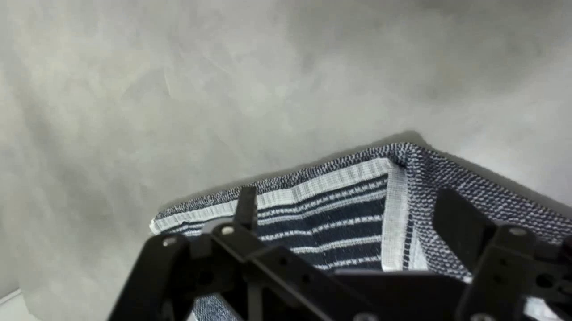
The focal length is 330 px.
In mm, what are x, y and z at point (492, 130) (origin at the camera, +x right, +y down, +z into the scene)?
(147, -23, 232)

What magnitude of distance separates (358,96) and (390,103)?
0.086 feet

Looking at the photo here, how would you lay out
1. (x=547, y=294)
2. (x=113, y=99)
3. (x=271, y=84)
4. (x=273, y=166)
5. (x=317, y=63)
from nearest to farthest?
1. (x=547, y=294)
2. (x=317, y=63)
3. (x=271, y=84)
4. (x=273, y=166)
5. (x=113, y=99)

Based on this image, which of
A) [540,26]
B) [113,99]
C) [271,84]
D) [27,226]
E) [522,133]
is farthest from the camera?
[27,226]

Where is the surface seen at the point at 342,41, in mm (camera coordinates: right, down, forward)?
(45, -95, 257)

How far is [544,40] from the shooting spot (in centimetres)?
20.4

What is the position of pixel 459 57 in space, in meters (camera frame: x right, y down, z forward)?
(0.120, -0.073, 0.227)

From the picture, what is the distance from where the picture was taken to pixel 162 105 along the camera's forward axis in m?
0.365

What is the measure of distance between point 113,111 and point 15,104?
0.215 metres

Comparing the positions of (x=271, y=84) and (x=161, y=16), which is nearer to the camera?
(x=271, y=84)

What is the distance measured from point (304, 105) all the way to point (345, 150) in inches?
2.10

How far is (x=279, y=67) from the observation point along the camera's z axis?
28.8 cm

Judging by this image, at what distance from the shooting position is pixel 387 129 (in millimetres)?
264

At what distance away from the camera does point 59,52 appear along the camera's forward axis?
16.13 inches

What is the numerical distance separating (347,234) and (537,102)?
0.573 ft

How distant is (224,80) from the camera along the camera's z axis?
1.042 feet

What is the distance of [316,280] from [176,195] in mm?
349

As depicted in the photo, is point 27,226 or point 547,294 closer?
point 547,294

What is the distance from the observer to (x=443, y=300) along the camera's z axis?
8.5 cm

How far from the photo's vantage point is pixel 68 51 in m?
0.402

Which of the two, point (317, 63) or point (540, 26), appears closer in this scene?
point (540, 26)

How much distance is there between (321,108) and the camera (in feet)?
0.927

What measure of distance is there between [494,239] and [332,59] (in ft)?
0.632
